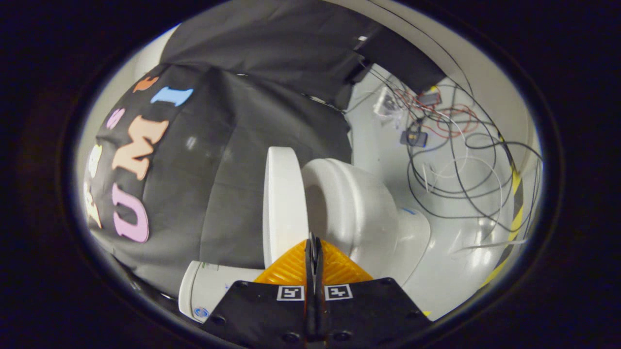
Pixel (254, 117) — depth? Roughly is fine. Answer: 78 centimetres.
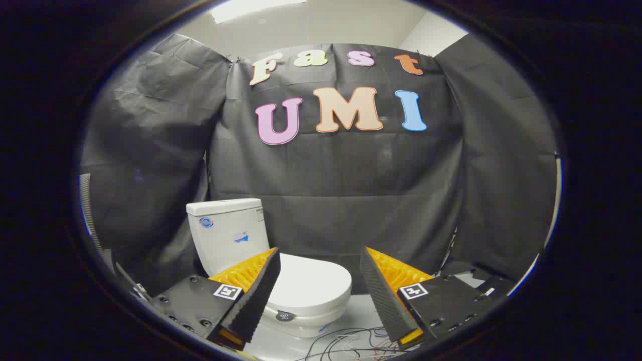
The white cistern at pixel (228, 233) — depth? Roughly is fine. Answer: 52 centimetres.
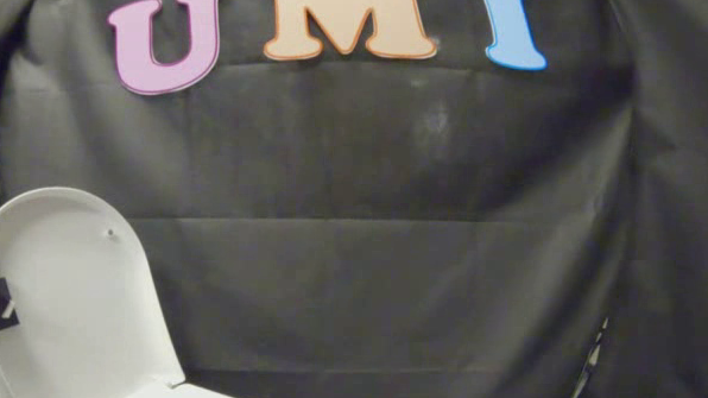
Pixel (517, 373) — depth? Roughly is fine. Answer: 81 centimetres.
